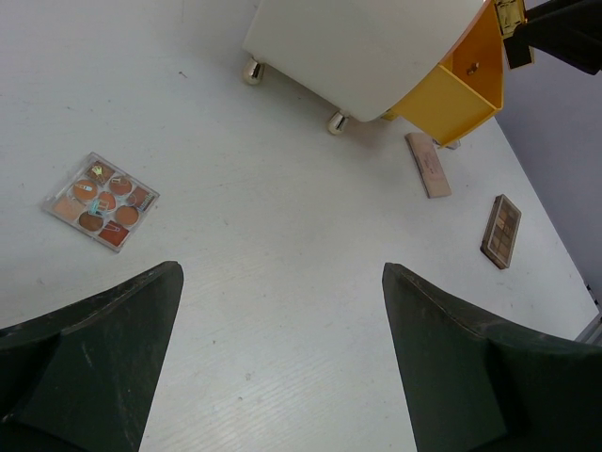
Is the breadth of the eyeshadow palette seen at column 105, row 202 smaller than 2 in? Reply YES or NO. NO
